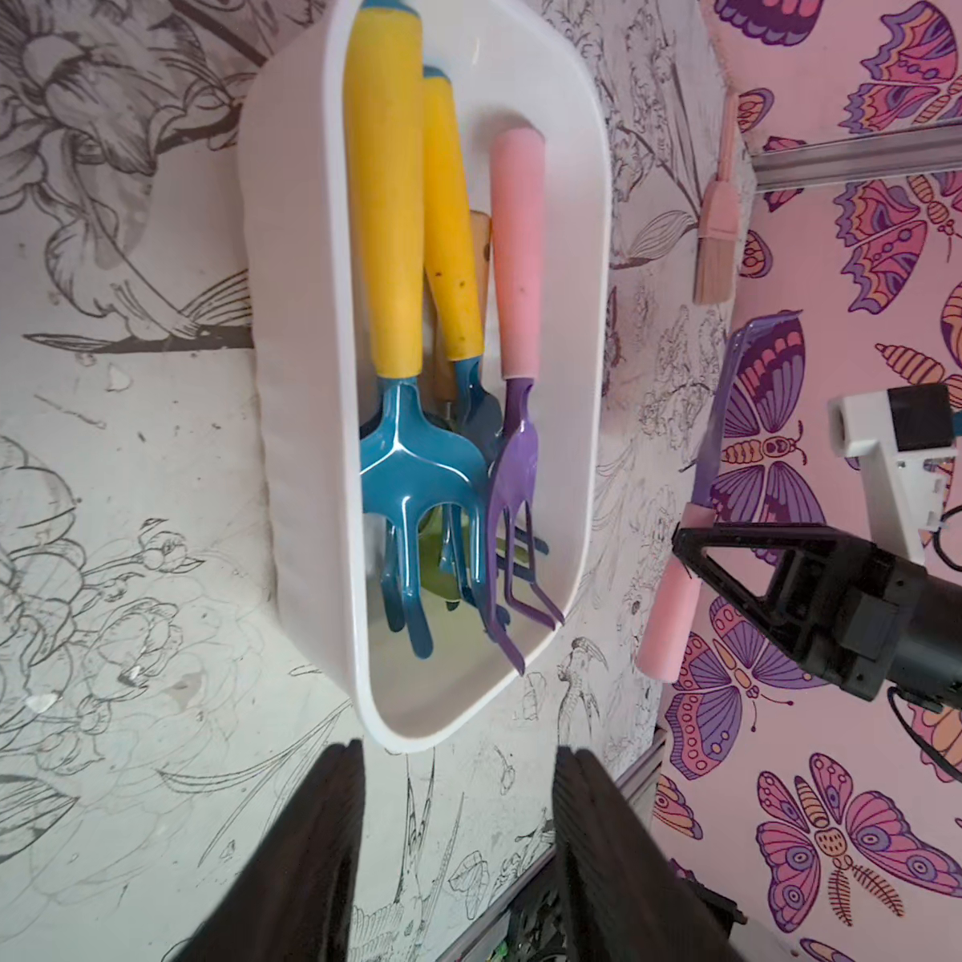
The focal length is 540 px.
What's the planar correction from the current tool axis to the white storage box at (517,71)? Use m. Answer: Right by 0.022 meters; up by 0.124 meters.
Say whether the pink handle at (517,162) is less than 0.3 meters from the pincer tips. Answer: Yep.
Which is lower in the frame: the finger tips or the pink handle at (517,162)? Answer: The finger tips.
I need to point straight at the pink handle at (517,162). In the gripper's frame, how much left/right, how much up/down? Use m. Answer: Right by 0.024 meters; up by 0.095 meters.
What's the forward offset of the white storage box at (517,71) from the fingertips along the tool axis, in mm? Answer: 191 millimeters.
